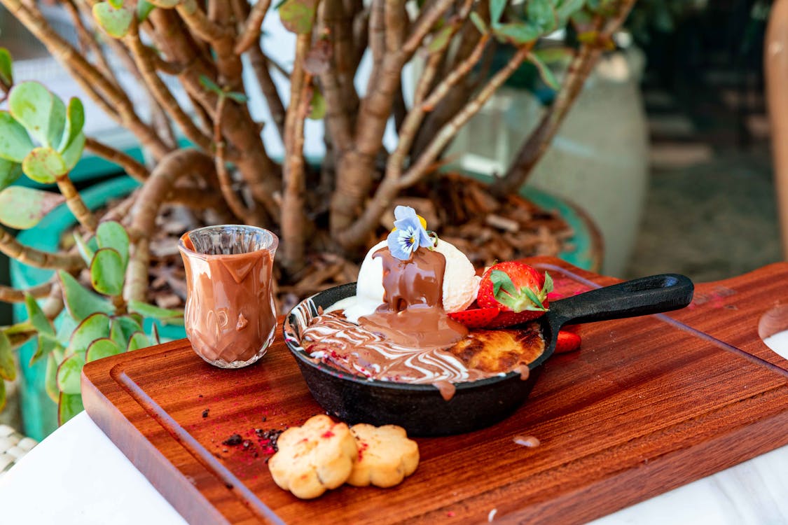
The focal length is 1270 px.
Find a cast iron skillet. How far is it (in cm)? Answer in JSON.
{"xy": [470, 393], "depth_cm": 70.1}
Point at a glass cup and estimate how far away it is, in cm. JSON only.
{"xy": [230, 292], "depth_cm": 77.4}
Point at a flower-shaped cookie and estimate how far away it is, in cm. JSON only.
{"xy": [314, 457], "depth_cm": 66.8}
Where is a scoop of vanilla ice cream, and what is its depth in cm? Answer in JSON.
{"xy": [452, 283], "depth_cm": 77.5}
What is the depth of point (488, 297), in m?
0.771
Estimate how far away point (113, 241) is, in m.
0.930
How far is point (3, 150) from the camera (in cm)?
89.6
